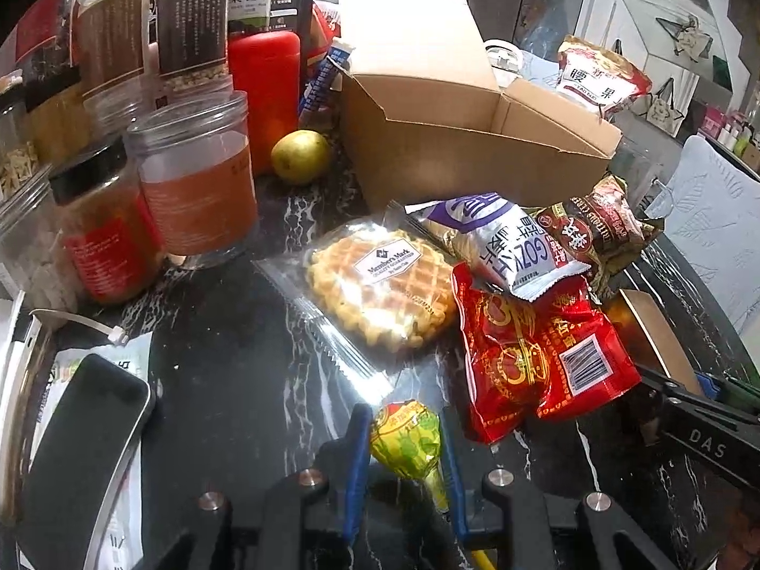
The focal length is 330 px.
Which side border of the image, left or right, has more space between it and the red snack bag at 552,355? Answer: left
For a loop over y counting down from height-1 in top-left-origin pixel coordinates, which is reached first, the yellow-green fruit at 303,153 or the waffle? Answer: the waffle
Does reaching the yellow-green fruit at 303,153 with the camera take a longer move than reaching the waffle? Answer: yes
